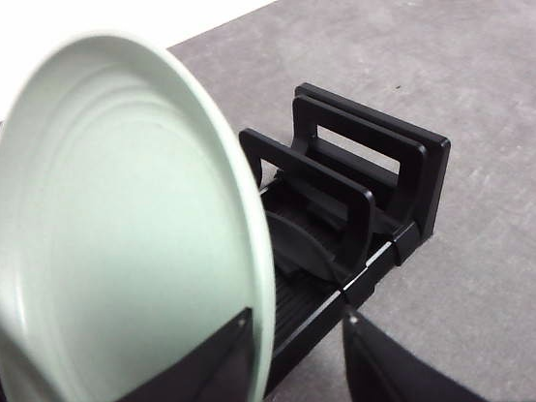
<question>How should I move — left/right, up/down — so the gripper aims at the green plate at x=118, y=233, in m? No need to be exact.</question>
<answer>left: 0.08 m, up: 0.00 m</answer>
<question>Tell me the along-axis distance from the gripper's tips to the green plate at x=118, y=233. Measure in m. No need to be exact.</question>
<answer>0.07 m</answer>
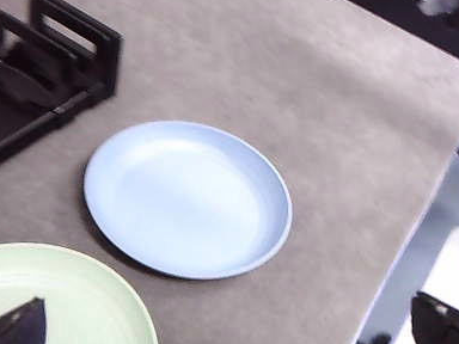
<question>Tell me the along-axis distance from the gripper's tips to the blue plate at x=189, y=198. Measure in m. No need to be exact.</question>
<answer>0.39 m</answer>
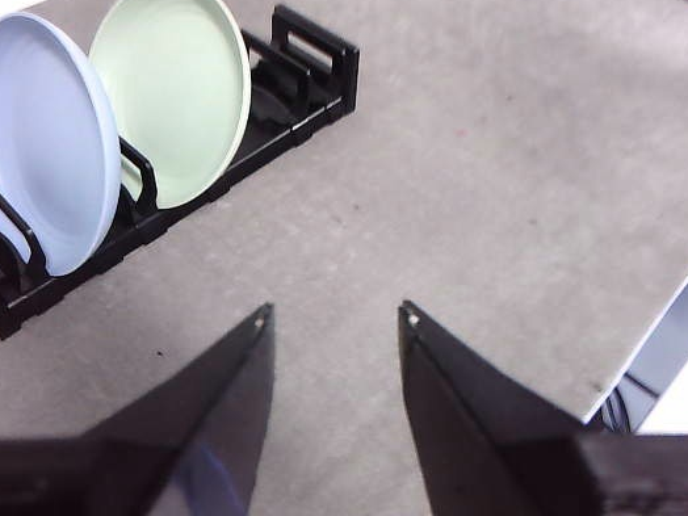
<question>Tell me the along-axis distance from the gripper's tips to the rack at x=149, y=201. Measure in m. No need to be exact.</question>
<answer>0.36 m</answer>
